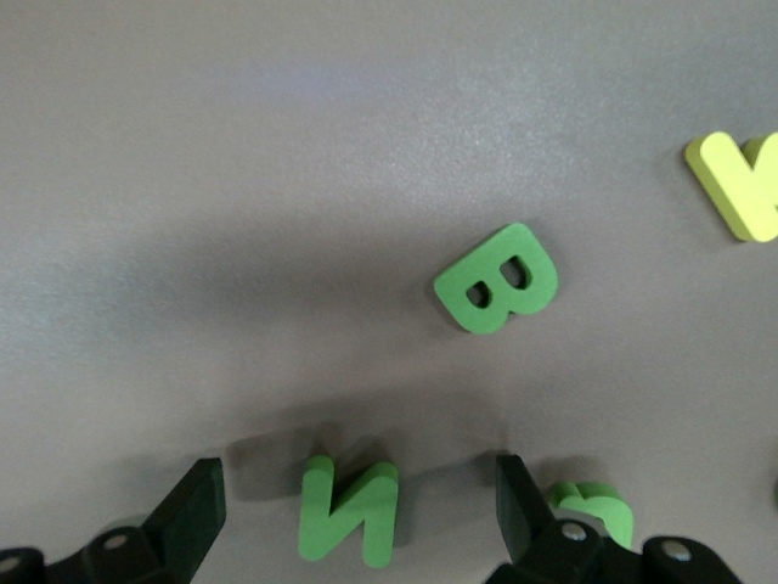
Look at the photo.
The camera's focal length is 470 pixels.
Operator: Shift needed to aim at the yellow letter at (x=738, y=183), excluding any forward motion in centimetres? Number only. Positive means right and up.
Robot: (10.3, 9.3)
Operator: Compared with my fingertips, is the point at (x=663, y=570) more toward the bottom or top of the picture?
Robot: bottom
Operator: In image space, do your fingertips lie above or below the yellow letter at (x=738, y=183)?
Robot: below
